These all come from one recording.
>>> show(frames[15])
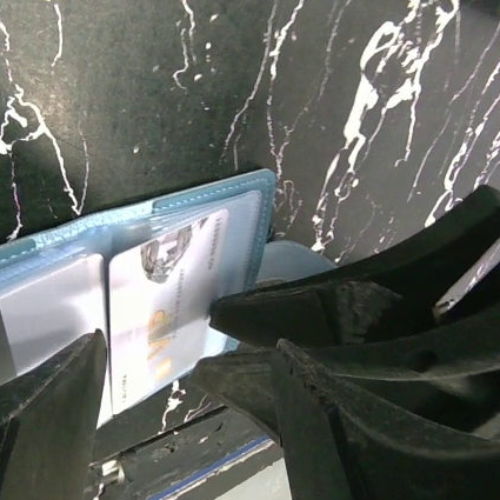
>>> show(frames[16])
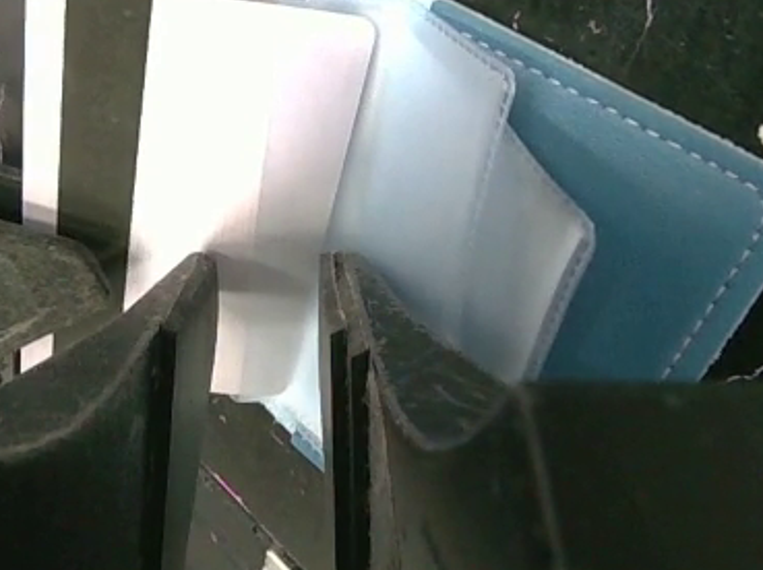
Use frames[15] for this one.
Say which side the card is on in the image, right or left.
left
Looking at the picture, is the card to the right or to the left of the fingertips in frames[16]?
left
